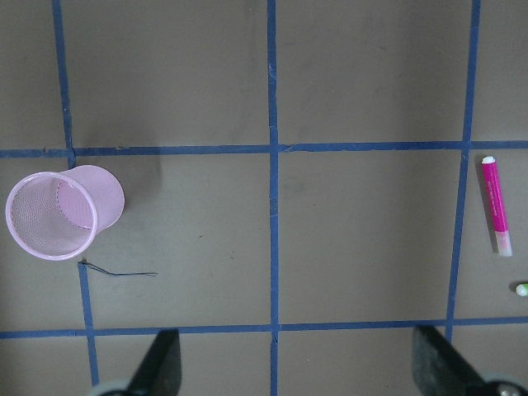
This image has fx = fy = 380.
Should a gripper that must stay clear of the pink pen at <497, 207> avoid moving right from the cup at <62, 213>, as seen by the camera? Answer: yes
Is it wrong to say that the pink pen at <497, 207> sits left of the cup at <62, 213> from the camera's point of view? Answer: yes
